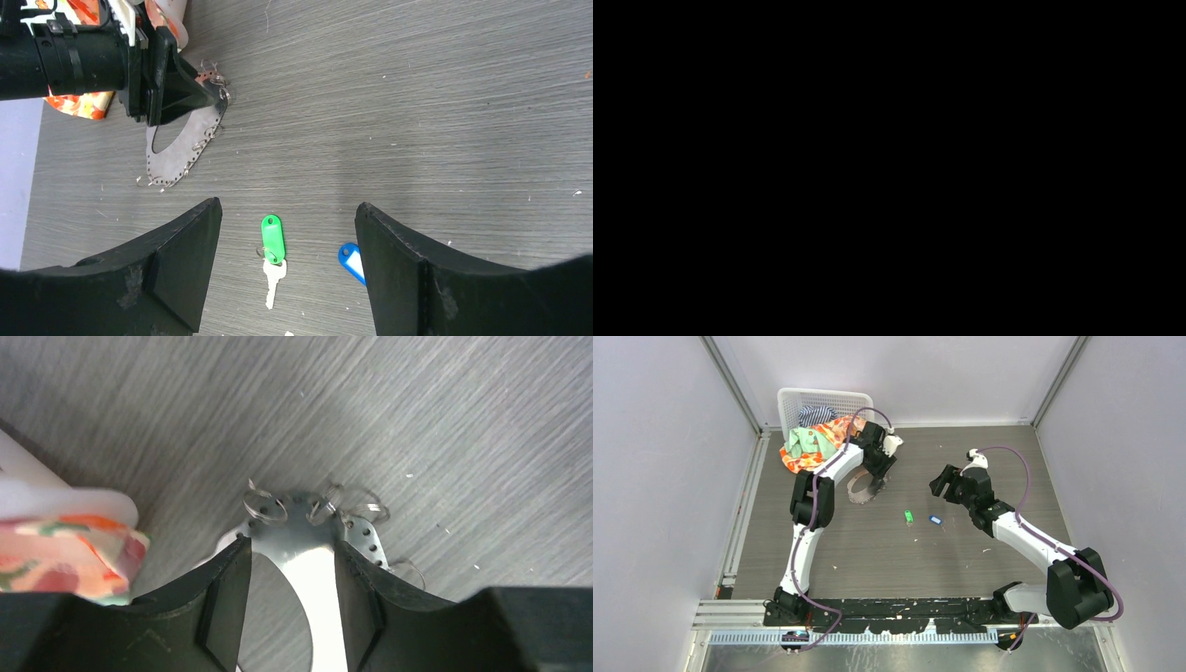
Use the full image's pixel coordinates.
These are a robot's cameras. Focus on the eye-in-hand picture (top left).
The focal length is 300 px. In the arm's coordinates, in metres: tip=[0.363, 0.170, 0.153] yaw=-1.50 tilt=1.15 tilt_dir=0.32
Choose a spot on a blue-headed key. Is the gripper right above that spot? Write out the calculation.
Blue-headed key: at (348, 258)
Where the gripper would land: (365, 220)
Gap right in the picture ≈ -0.016 m
Gap up in the picture ≈ -0.034 m
Picture right, in the arm's axes = (cos(yaw), sin(yaw)) = (cos(-1.50), sin(-1.50)) = (0.071, -0.997)
Picture up, in the arm's axes = (-sin(yaw), cos(yaw)) = (0.997, 0.071)
Move = gap right · picture right + gap up · picture up = -0.016 · (0.071, -0.997) + (-0.034) · (0.997, 0.071) = (-0.035, 0.014) m
Target = tip + move = (0.363, 0.170) + (-0.035, 0.014) = (0.328, 0.184) m
Length of the move = √((-0.035)² + 0.014²) = 0.038 m
Lined up (within 0.02 m)? 0.038 ≥ 0.02, so no
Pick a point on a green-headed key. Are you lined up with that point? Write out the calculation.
Green-headed key: at (272, 245)
Where the gripper would land: (365, 220)
Gap right in the picture ≈ -0.096 m
Gap up in the picture ≈ -0.022 m
Picture right, in the arm's axes = (cos(yaw), sin(yaw)) = (cos(-1.50), sin(-1.50)) = (0.071, -0.997)
Picture up, in the arm's axes = (-sin(yaw), cos(yaw)) = (0.997, 0.071)
Move = gap right · picture right + gap up · picture up = -0.096 · (0.071, -0.997) + (-0.022) · (0.997, 0.071) = (-0.029, 0.094) m
Target = tip + move = (0.363, 0.170) + (-0.029, 0.094) = (0.334, 0.264) m
Length of the move = √((-0.029)² + 0.094²) = 0.098 m
Lined up (within 0.02 m)? 0.098 ≥ 0.02, so no
